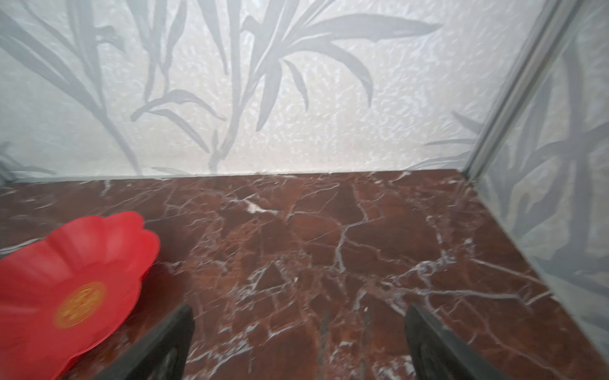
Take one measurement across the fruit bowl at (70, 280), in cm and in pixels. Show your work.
True size ≈ 20.2 cm
Edge pixels: (79, 218), (79, 355)
Size in pixels = 355 − 218 = 137 px
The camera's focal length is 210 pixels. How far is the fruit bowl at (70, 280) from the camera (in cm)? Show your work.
Depth = focal length × true size / size in pixels = 210 × 20.2 / 137 = 31.0 cm
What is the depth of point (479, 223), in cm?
36.5
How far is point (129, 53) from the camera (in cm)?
39.3
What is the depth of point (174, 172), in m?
0.558
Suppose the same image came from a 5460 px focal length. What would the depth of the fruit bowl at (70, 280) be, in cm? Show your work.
Depth = focal length × true size / size in pixels = 5460 × 20.2 / 137 = 805.1 cm
